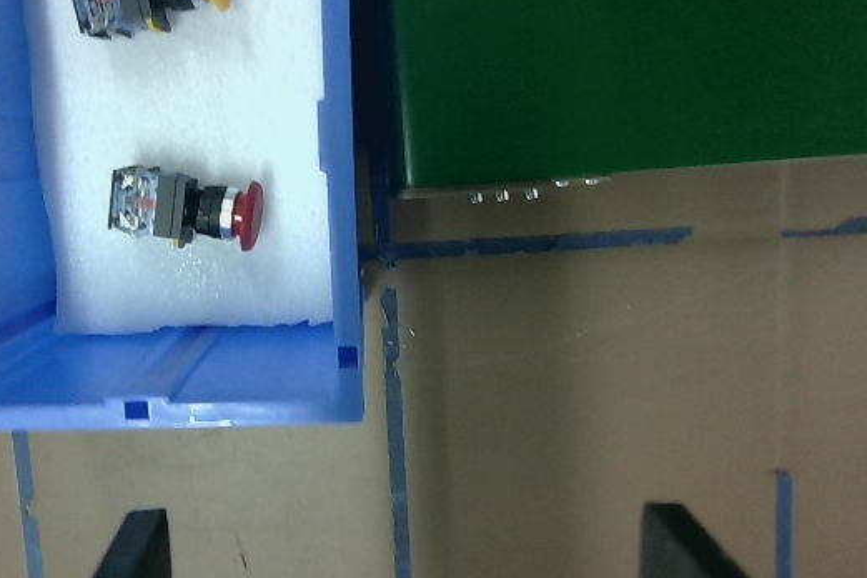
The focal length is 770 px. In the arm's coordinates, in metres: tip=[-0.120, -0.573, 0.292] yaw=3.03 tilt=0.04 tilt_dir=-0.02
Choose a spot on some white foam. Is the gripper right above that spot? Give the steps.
White foam: pixel (210, 102)
Where the gripper would land: (382, 293)
Gap right in the picture ≈ -0.095 m
Gap up in the picture ≈ 0.108 m
Picture right, in the arm's axes = (cos(yaw), sin(yaw)) = (cos(3.03), sin(3.03)) = (-0.994, 0.111)
Picture up, in the arm's axes = (-sin(yaw), cos(yaw)) = (-0.111, -0.994)
Move = gap right · picture right + gap up · picture up = -0.095 · (-0.994, 0.111) + 0.108 · (-0.111, -0.994) = (0.082, -0.118) m
Target = tip + move = (-0.120, -0.573) + (0.082, -0.118) = (-0.038, -0.691) m
Distance to move = √(0.082² + (-0.118)²) = 0.144 m
Lined up (within 0.02 m)? 0.144 ≥ 0.02, so no
